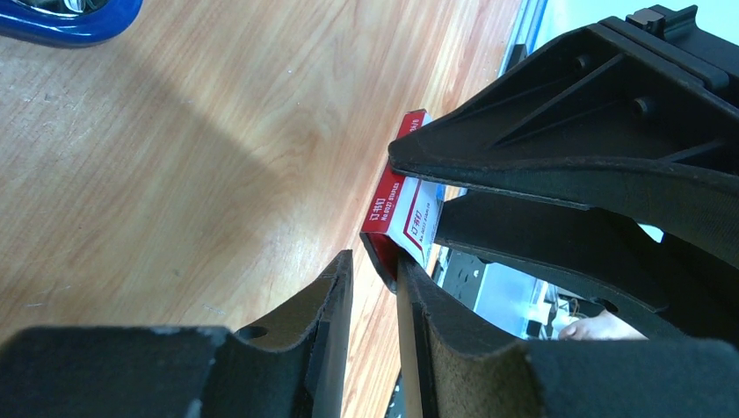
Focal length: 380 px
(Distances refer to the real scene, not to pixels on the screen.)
The direct distance between pixel (374, 389) and pixel (299, 44) works out to 20.6 cm.
The distance from the camera to pixel (398, 122) is 21.9 cm.
Pixel (133, 50) and pixel (374, 389) differ in depth, and the closer of them is pixel (133, 50).
Pixel (412, 349) appears at a camera distance of 8.4 cm.
In the depth comparison of pixel (699, 84) and pixel (299, 44), the closer one is pixel (699, 84).
The distance from the camera to pixel (444, 40) comes out to 25.2 cm.
